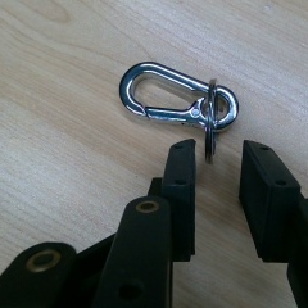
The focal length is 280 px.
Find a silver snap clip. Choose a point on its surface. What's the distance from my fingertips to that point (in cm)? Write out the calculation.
Where the fingertips would meet: pixel (217, 170), depth: about 11.2 cm
Silver snap clip: pixel (168, 114), depth: about 11.1 cm
Forward = object depth - fingertip depth = 11.1 - 11.2 = -0.1 cm
Right of the fingertips: about -2.0 cm
Down from the fingertips: about -2.2 cm
Total distance = sqrt(forward^2 + right^2 + down^2) = sqrt((-0.1)^2 + (-2.0)^2 + (-2.2)^2) = 3.0 cm
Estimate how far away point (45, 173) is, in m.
0.112
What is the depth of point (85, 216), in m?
0.110
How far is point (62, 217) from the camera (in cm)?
11.0
